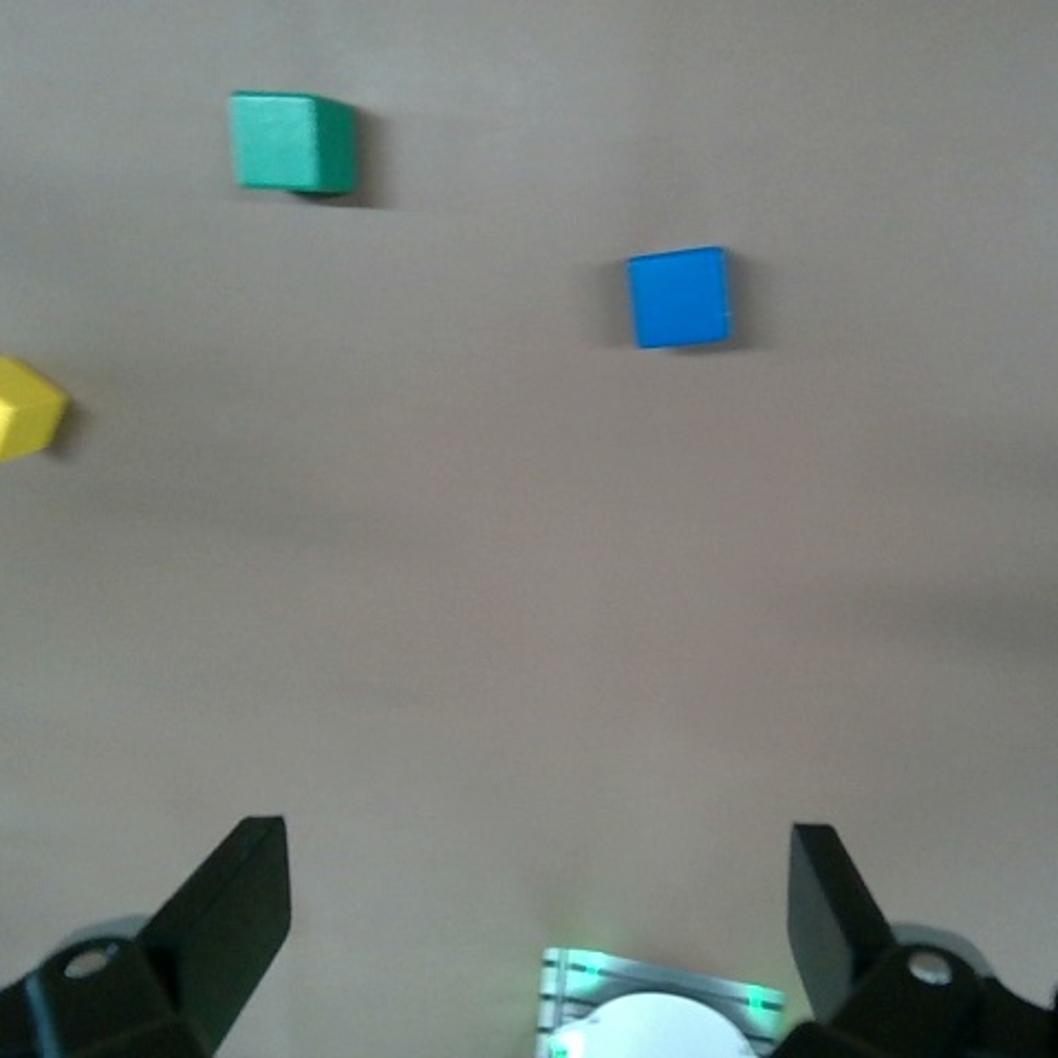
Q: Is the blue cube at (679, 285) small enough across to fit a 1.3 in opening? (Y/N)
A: N
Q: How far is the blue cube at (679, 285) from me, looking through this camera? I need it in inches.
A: 18.1 in
